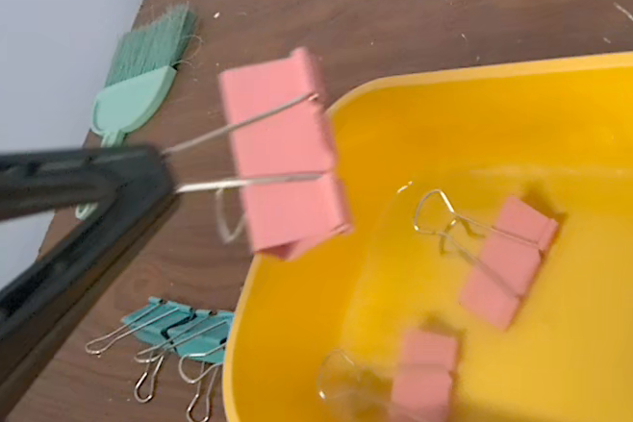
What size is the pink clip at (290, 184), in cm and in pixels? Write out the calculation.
Physical size ~ 5.4 cm
Edge pixels: (265, 63), (305, 251)
Size in the image = sqrt((305 - 265)**2 + (251 - 63)**2) = 192 px
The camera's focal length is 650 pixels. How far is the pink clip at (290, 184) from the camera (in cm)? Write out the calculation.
Distance = focal length * physical size / size in the image = 650 * 5.4 / 192 = 18.3 cm
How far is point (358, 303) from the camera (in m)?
0.34
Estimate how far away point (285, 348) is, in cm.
31.2
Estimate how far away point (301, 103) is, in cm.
19.0
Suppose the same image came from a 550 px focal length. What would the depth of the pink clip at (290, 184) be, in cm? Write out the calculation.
Distance = focal length * physical size / size in the image = 550 * 5.4 / 192 = 15.5 cm
